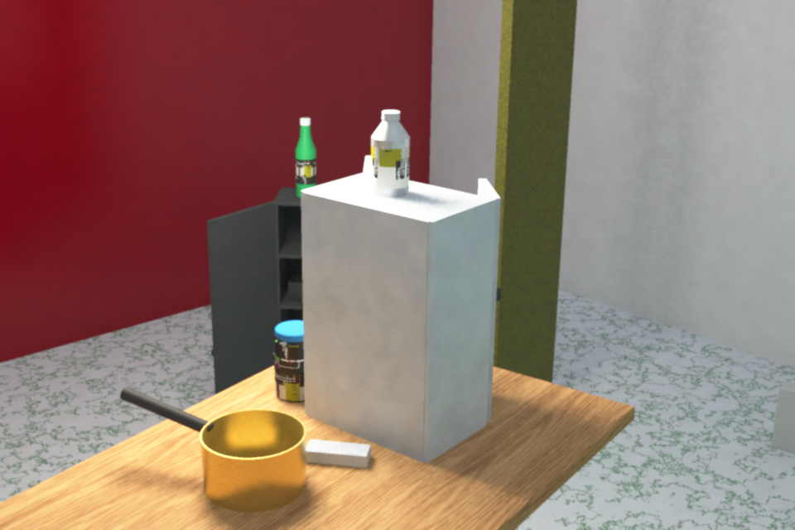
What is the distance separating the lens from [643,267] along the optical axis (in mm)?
4487

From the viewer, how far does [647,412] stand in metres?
3.693

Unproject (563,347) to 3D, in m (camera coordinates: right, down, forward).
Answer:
(0.656, 0.325, 4.222)

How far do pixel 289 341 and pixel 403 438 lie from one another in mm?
304

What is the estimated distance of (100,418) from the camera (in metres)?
3.602

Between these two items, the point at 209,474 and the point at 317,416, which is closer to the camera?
the point at 209,474

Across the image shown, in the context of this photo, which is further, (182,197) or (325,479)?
(182,197)

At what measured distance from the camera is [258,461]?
164.2 centimetres

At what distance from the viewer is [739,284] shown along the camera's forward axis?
416.4cm

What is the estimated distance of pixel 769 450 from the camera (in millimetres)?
3447

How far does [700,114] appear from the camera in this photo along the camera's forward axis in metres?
4.132

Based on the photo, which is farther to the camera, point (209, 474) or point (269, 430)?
point (269, 430)

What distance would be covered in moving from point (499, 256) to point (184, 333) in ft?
5.270

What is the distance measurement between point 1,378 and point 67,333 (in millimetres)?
354

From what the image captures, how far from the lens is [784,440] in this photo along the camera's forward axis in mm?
3437

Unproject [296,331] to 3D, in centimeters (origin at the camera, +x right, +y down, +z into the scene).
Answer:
(-18.9, 12.5, 200.4)

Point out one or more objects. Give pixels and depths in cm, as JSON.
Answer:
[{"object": "bottle", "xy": [390, 157], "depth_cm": 179.4}, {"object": "block", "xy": [338, 453], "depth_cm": 180.5}]

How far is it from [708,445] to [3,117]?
2.670 metres
